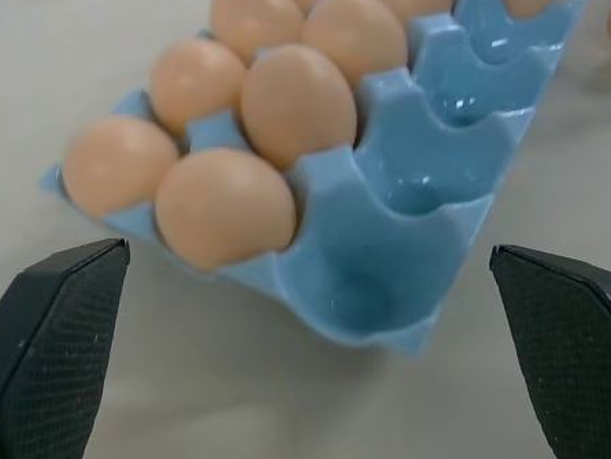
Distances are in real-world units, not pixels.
I'm wondering how far point x=162, y=118 is from point x=155, y=82.
=> 0.012 m or so.
What's the range from the camera to point x=282, y=258?
=> The depth is 0.147 m.
Is point x=166, y=111 more in the foreground than point x=330, y=300? Return a boolean.
=> False
Quick one: depth of point x=228, y=137?
=> It's 0.173 m away.
Please tell me the depth of point x=155, y=82 as seen from the camera.
=> That's 0.185 m.
From where this photo was taken, how far away is point x=540, y=366?
=> About 0.090 m from the camera.
what's the real distance point x=282, y=258 to point x=540, y=366
=> I get 0.074 m.
Camera-to-point x=162, y=118 range?
=> It's about 0.187 m away.
